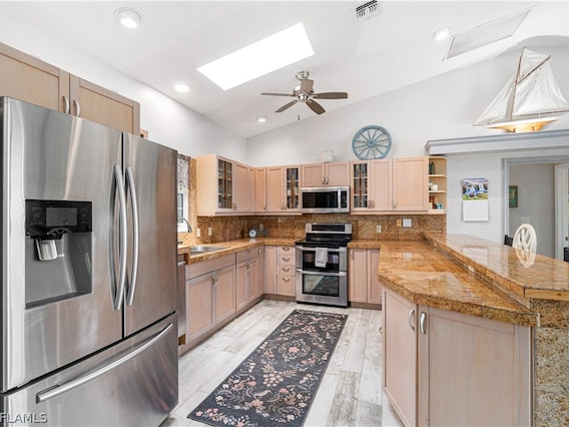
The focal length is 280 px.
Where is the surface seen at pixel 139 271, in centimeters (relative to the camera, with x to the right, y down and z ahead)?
(-80, 32, 160)

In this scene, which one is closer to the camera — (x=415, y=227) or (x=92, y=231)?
(x=92, y=231)

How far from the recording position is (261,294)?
4355 millimetres

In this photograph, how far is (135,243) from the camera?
1521 millimetres

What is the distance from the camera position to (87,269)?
1.38 metres

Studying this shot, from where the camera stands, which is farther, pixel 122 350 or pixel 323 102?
pixel 323 102

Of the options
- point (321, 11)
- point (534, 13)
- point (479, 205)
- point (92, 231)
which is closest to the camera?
point (92, 231)

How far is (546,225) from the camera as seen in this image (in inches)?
202

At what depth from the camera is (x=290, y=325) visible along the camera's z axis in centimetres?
334

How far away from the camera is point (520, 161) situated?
395 centimetres

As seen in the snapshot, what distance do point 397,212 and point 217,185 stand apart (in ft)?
8.50

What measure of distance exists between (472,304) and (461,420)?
0.59 metres

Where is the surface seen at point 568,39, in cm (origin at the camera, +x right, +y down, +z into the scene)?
(370, -226, 350)

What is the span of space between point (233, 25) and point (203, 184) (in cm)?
197

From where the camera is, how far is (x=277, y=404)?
1982mm

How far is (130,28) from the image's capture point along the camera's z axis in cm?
220

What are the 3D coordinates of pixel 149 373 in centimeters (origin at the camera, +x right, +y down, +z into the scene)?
(-78, 93, 167)

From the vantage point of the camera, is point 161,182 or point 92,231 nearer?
point 92,231

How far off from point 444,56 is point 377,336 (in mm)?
3636

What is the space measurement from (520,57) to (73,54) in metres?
4.94

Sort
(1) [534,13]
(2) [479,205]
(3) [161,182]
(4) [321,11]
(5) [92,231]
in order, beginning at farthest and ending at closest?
(2) [479,205]
(1) [534,13]
(4) [321,11]
(3) [161,182]
(5) [92,231]

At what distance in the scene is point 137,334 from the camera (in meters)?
1.61

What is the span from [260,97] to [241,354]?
311 cm
